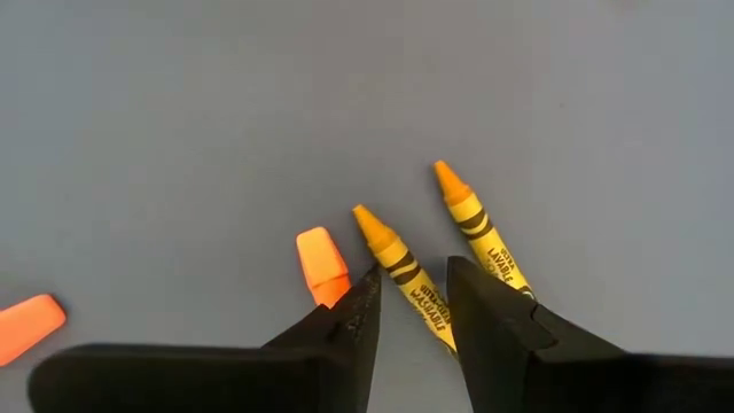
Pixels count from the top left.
Q: Please tell me the depth of the point at column 516, row 95 as seen from the camera. Answer in centimeters. No need to be exact. Leave out the unit.
A: 11
Q: In this picture, how far from the camera is the tabletop @ column 228, row 104? Answer in centimeters. No need to be exact. Leave out the unit.
A: 10
Q: What's the camera's distance to the point at column 305, row 312? Answer in centimeters. No need to be exact. Leave out the unit.
A: 10
Q: Check whether the distance from the camera to the yellow crayon @ column 400, row 271 is below 20cm.
A: Yes
Q: How far into the scene is the point at column 446, row 256, counting from the camera? Answer in centimeters. No need to be exact. Leave out the unit.
A: 11
